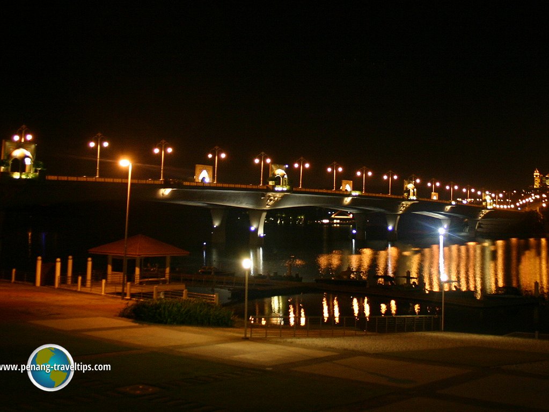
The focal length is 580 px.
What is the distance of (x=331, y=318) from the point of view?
36.0m

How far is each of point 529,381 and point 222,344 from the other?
8.22m

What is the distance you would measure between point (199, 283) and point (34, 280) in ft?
41.8

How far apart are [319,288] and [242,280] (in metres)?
6.91

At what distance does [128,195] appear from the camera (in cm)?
3072

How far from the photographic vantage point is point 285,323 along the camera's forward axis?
35087 mm

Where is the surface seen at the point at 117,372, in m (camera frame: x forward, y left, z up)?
(12.17, 3.31, -3.50)

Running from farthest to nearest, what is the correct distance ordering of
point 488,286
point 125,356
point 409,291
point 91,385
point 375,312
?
point 488,286 → point 409,291 → point 375,312 → point 125,356 → point 91,385

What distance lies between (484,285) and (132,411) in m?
54.6

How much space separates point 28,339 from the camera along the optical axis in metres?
15.4

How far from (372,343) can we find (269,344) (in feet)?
12.1

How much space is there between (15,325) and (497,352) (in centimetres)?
1458

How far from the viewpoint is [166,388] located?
1106cm

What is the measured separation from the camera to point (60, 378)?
11.2 metres

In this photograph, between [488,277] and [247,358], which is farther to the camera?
[488,277]

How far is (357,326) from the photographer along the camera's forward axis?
109 ft

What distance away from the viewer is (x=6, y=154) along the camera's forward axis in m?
66.2

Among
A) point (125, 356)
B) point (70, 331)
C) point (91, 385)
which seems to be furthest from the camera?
point (70, 331)

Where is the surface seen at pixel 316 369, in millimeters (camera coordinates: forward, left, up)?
(13315, -981, -3773)

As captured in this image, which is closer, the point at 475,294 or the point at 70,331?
the point at 70,331

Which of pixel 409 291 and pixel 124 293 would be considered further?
pixel 409 291

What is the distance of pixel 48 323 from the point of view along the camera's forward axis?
18795 millimetres

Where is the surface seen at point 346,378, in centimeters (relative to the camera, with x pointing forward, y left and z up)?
(1232, -155, -370)
